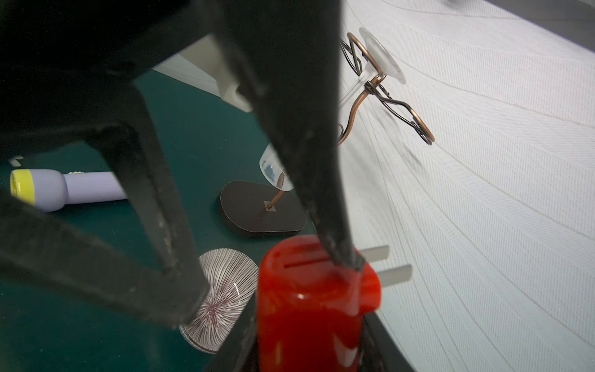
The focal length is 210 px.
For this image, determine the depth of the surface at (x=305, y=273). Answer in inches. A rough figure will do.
3 inches.

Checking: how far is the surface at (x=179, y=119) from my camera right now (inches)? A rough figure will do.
20 inches.

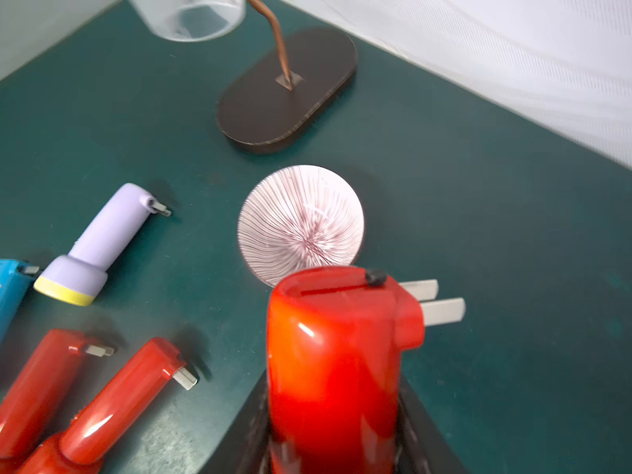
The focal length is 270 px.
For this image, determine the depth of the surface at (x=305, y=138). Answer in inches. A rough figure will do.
14 inches.

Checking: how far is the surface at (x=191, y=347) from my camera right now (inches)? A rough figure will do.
11 inches.

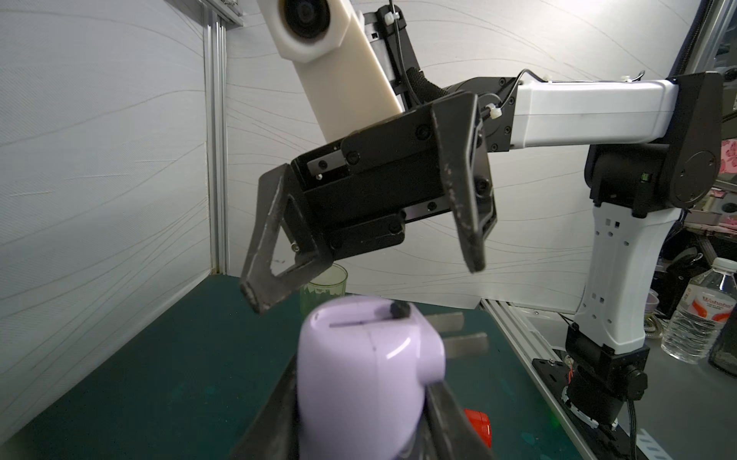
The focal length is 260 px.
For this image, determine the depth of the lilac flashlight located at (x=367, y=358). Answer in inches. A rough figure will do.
3 inches.

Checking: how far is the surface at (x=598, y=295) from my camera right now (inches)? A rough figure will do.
15 inches.

